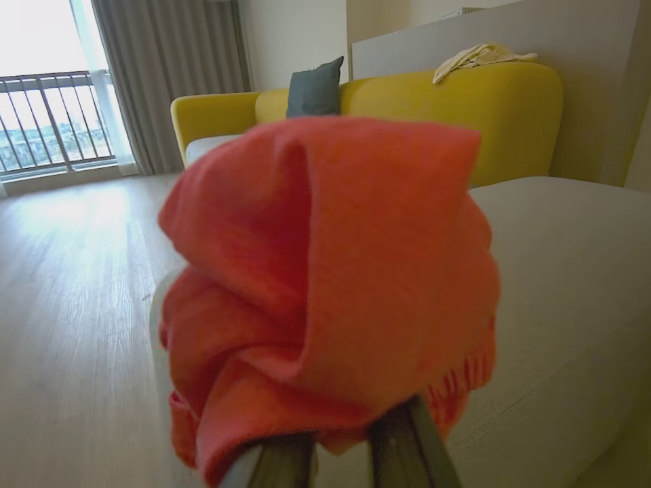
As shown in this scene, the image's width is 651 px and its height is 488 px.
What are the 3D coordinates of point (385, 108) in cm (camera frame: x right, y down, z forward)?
(24.1, -54.2, 134.3)

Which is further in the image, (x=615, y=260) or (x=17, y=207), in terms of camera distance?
(x=17, y=207)

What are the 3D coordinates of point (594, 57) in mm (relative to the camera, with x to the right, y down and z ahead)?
(769, -534, 907)

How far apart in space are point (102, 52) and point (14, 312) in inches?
105.33

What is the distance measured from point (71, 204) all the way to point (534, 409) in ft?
9.746

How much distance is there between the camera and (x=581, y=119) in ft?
3.206

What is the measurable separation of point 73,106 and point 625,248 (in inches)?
150.46

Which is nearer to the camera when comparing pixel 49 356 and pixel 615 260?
pixel 615 260

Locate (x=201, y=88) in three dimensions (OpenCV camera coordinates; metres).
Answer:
(-1.193, -1.493, 3.268)

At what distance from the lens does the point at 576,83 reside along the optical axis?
0.962m

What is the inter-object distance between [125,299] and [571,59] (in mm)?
1630

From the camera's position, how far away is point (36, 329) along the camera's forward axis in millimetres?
1073

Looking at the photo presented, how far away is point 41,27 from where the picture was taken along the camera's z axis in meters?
2.684

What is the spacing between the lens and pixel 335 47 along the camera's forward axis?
6.910 ft

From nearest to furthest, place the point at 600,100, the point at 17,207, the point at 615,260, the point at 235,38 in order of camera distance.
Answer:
the point at 615,260 < the point at 600,100 < the point at 17,207 < the point at 235,38

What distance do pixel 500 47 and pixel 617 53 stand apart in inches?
13.08

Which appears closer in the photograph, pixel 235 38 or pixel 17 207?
pixel 17 207

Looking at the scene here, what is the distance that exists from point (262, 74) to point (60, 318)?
9.042 feet

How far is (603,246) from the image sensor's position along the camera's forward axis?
1.580 feet

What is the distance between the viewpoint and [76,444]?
68.3 centimetres

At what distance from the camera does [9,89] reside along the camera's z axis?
2703 millimetres

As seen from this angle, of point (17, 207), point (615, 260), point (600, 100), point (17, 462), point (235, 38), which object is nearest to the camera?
point (615, 260)

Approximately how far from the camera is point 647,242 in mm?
484
